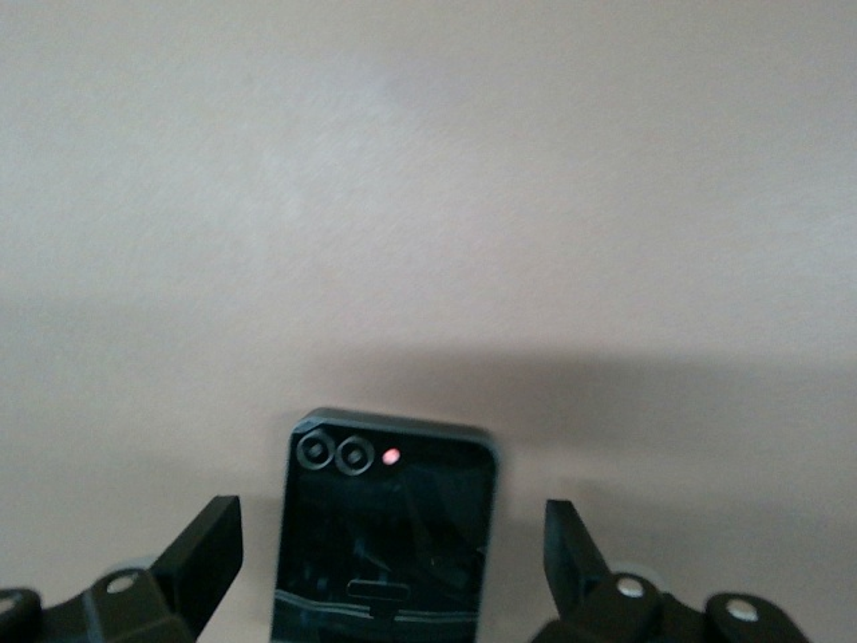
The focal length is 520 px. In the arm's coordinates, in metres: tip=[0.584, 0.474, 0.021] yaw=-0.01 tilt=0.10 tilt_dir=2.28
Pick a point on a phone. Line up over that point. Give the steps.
Phone: at (388, 508)
Going straight down, the gripper lands at: (400, 502)
Offset right in the picture ≈ -0.004 m
Offset up in the picture ≈ -0.003 m
Picture right, in the arm's axes = (cos(yaw), sin(yaw)) = (cos(-0.01), sin(-0.01)) = (1.000, -0.010)
Picture up, in the arm's axes = (-sin(yaw), cos(yaw)) = (0.010, 1.000)
Move = offset right × picture right + offset up × picture up = -0.004 × (1.000, -0.010) + (-0.003) × (0.010, 1.000) = (-0.004, -0.003) m
New position = tip + move = (0.584, 0.474) + (-0.004, -0.003) = (0.580, 0.471) m
Distance to move = √((-0.004)² + (-0.003)²) = 0.005 m
Lined up before the move (within 0.02 m)? 0.005 < 0.02, so yes
